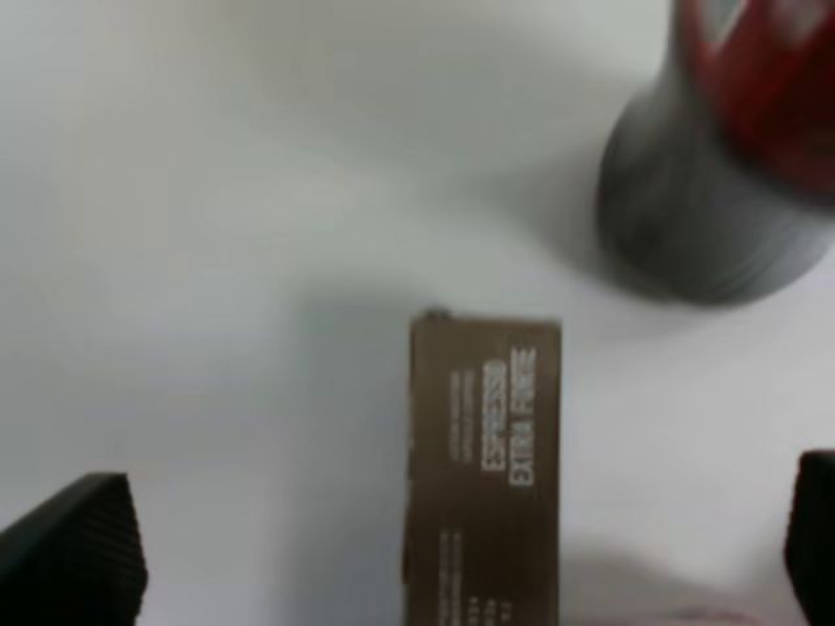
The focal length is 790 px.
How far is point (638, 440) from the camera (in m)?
0.213
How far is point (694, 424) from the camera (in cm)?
21.3
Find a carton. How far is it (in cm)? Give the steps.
Position in the image: (483, 462)
Edges: (408, 469), (557, 470)
Apparent size = sqrt((557 - 408)^2 + (470 - 469)^2) = 149 px
Real size: about 2.8 cm
Depth = focal length * real size / apparent size = 790 * 2.8 / 149 = 14.8 cm
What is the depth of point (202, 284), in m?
0.222
